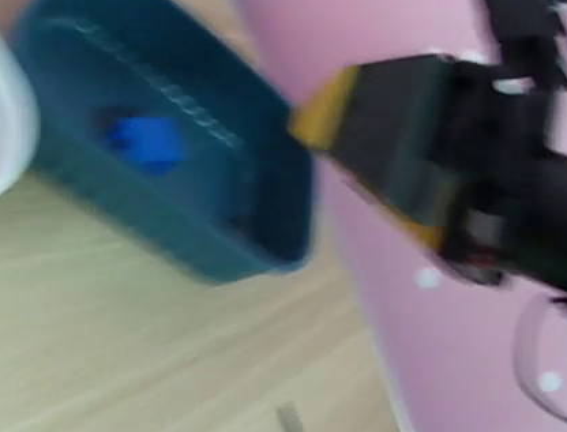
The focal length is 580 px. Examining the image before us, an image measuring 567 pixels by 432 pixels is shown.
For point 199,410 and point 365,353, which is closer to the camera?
point 199,410

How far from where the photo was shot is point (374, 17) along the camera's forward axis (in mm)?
595

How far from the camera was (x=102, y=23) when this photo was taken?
1.279ft

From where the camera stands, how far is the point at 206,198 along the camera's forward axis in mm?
425

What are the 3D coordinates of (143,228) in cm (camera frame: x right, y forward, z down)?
(-8.3, 33.7, 0.7)

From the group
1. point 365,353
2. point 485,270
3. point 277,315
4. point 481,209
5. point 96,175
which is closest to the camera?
point 481,209

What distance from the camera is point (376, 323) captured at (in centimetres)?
63.1

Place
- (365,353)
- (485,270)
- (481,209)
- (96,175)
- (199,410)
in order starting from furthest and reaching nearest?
(365,353) → (199,410) → (96,175) → (485,270) → (481,209)

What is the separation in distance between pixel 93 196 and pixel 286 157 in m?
0.184

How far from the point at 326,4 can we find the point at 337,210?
23.6 centimetres

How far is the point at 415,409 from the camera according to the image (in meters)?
0.616

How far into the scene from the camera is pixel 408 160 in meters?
0.194

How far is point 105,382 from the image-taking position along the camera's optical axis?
0.301m

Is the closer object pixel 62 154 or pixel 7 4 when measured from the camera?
pixel 62 154

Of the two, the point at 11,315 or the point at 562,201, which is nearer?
the point at 562,201

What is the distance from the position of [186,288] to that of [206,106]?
15.2cm

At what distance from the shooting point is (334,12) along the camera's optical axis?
24.31 inches

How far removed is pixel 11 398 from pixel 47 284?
7.0cm

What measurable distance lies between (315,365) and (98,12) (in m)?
0.322

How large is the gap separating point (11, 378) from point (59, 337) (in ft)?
0.127

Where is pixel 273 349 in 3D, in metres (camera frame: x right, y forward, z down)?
(-0.007, 0.422, 0.099)

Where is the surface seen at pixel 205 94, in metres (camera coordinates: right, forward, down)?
(-0.059, 0.441, -0.096)

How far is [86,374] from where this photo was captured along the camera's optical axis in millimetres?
293
